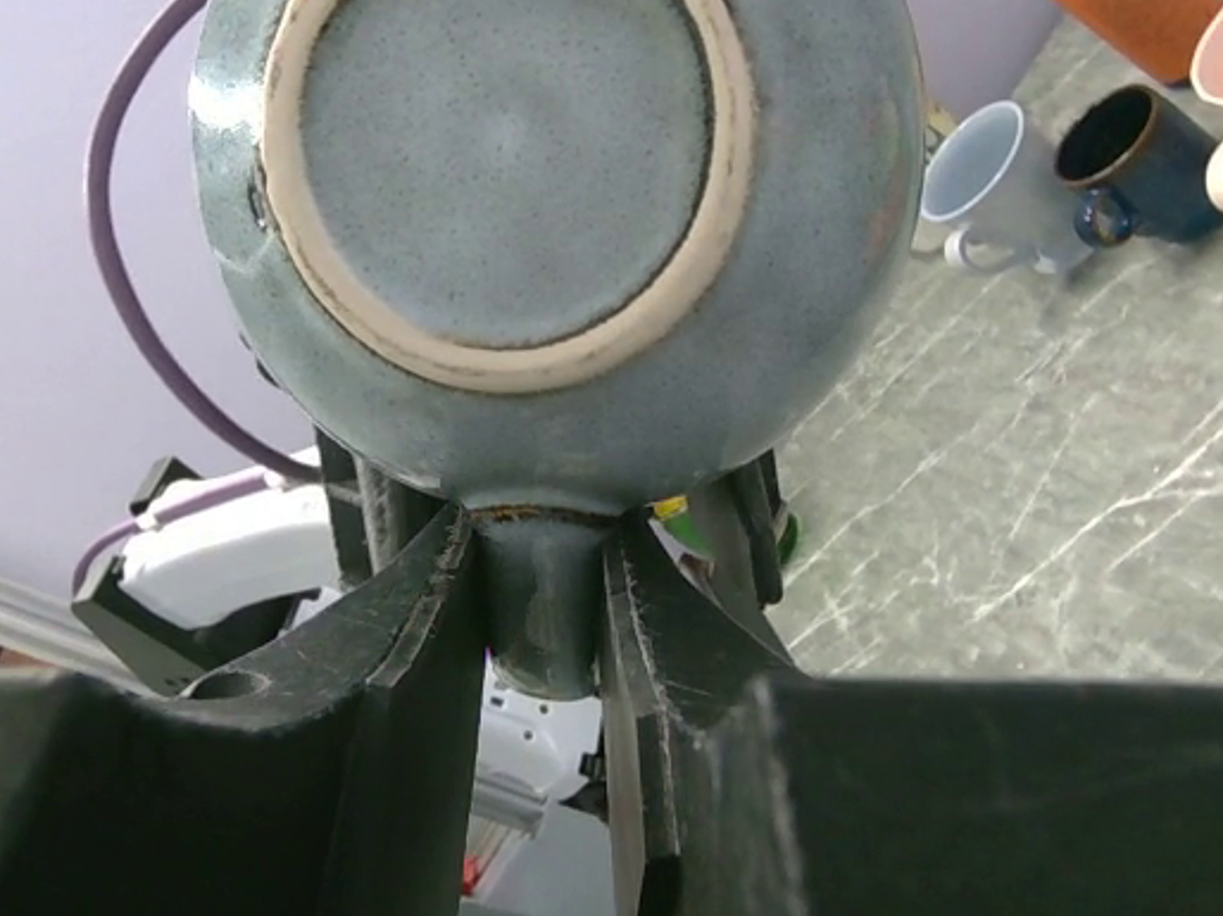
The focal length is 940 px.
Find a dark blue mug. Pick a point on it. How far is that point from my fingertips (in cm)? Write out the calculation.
Where the fingertips would meet: pixel (543, 513), depth ≈ 14.9 cm
Dark blue mug: pixel (1133, 153), depth ≈ 49.0 cm
Ahead = object depth - fingertip depth = 49.0 - 14.9 = 34.1 cm
Right of the fingertips ≈ 30.0 cm
Down from the fingertips ≈ -14.8 cm
Total distance = sqrt(ahead^2 + right^2 + down^2) = sqrt(34.1^2 + 30.0^2 + (-14.8)^2) = 47.8 cm
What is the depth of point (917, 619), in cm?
58.9
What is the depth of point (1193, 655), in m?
0.421
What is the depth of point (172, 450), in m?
0.806
